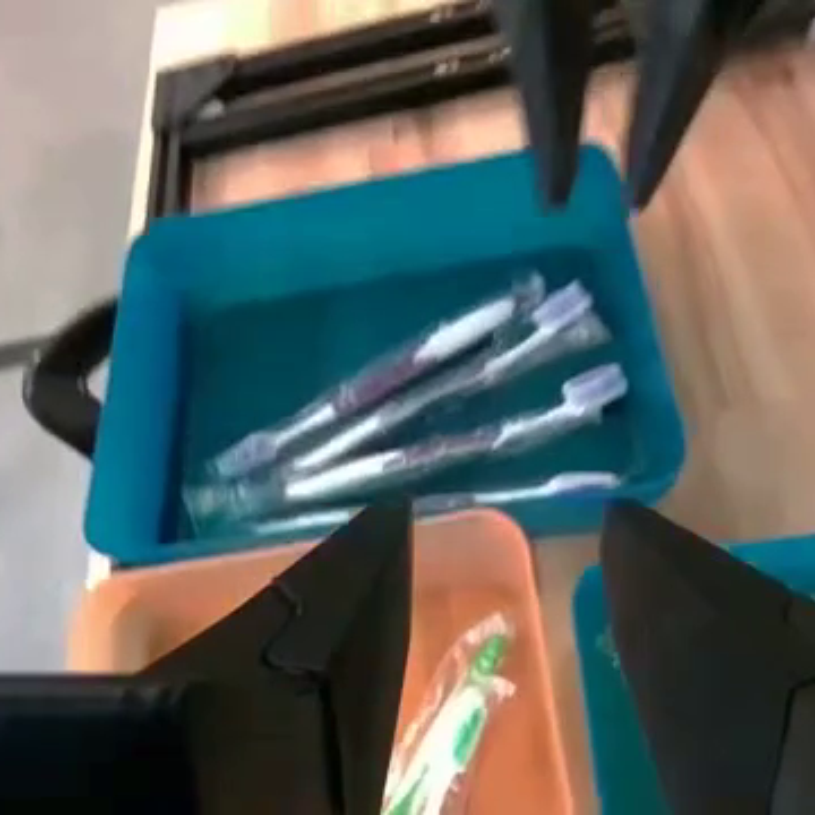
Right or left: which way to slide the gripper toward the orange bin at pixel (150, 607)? Left.
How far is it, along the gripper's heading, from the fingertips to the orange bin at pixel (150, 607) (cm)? 17.5 cm.
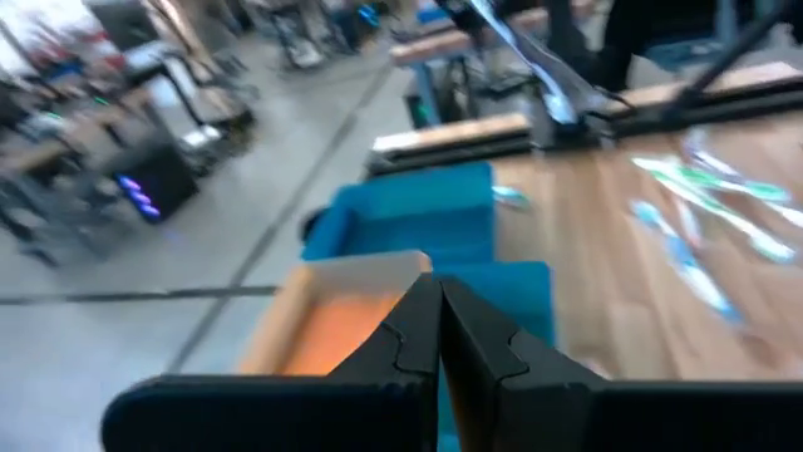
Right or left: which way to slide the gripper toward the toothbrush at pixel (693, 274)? Right.
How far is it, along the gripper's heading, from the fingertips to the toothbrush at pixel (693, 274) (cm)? 28.1 cm.
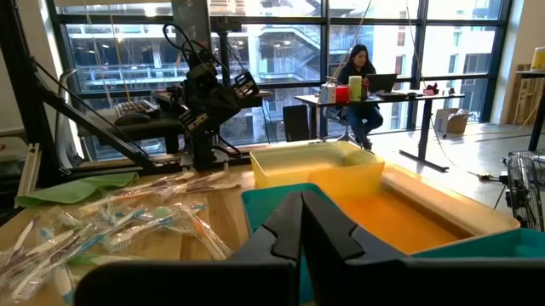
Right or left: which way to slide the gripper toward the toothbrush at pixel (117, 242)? Left.
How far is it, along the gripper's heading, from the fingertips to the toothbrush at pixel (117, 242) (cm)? 22.7 cm.
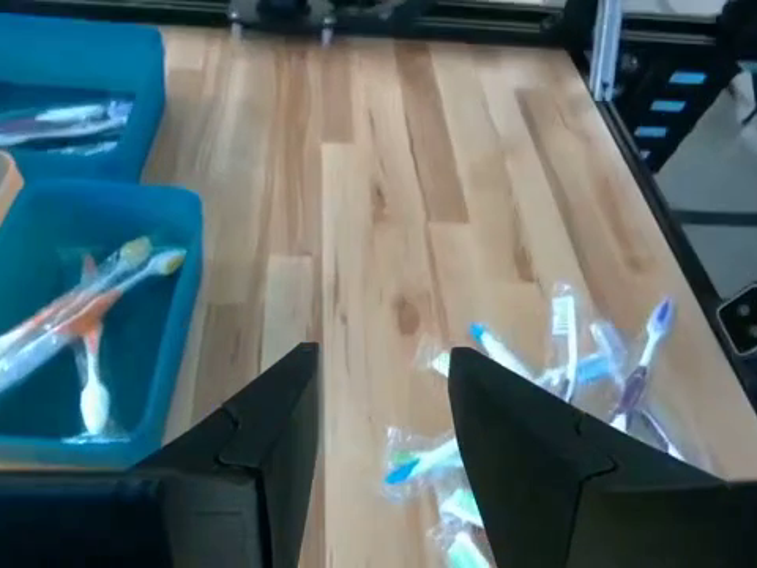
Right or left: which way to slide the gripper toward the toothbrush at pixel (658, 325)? Right.
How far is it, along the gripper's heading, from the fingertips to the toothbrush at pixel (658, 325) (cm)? 26.8 cm.
